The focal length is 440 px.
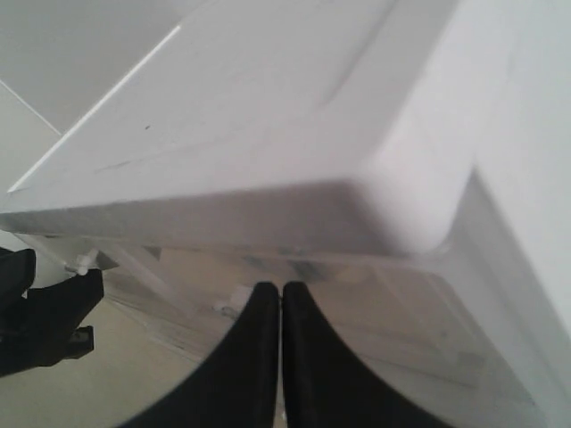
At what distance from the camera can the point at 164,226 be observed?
123 millimetres

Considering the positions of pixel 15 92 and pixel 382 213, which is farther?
pixel 15 92

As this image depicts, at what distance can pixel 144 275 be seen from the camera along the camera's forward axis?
0.23m

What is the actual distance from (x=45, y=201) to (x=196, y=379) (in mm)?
170

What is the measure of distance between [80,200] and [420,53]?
13.4 cm

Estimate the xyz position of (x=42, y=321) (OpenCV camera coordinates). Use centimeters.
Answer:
(-16.7, 8.6, 30.6)

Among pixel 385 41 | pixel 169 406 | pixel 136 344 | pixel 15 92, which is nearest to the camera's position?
pixel 169 406

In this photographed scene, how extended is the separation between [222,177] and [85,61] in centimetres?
60.4

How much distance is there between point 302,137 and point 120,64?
1.813 ft

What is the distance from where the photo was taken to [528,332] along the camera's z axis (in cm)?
10.4

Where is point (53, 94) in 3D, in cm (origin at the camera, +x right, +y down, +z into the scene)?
(-39.0, -17.1, 74.9)

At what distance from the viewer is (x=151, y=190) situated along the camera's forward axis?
4.69 inches

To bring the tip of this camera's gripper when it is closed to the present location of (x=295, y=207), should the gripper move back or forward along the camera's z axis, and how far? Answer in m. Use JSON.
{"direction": "back", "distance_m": 0.044}

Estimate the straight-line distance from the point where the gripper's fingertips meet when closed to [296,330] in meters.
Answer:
0.03

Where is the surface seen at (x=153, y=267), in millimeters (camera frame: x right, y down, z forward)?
(-64, 35, 216)

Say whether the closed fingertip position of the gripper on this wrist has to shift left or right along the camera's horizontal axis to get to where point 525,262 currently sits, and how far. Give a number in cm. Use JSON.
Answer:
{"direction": "right", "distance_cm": 5.1}

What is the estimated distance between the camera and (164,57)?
33.1cm

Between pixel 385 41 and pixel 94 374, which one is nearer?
pixel 385 41

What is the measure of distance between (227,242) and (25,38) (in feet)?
2.29

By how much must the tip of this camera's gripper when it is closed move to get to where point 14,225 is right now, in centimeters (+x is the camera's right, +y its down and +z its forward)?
(-16.5, -1.4, 15.3)

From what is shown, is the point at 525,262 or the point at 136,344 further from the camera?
the point at 136,344

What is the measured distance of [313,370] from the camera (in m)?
0.07

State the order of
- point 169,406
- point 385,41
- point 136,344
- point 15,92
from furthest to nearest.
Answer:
point 15,92
point 136,344
point 385,41
point 169,406

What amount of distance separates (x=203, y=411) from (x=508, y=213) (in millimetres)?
67

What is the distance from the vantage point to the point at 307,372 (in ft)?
0.24

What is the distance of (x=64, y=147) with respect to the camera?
1.013 feet

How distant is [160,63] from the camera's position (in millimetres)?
325
